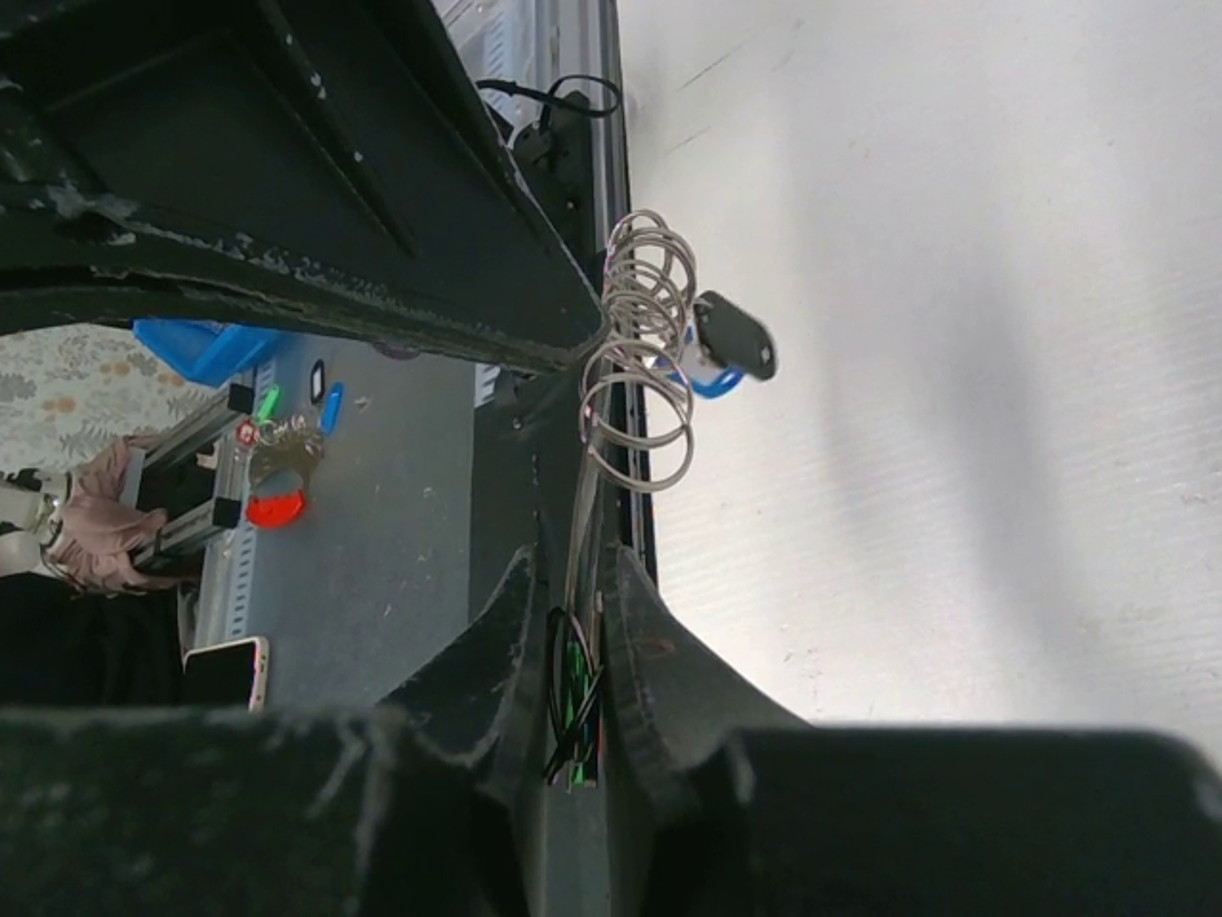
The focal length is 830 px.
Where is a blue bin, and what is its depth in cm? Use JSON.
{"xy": [207, 348], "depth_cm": 83.8}
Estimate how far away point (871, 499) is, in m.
0.349
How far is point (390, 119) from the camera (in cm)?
13.6
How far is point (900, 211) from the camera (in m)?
0.371
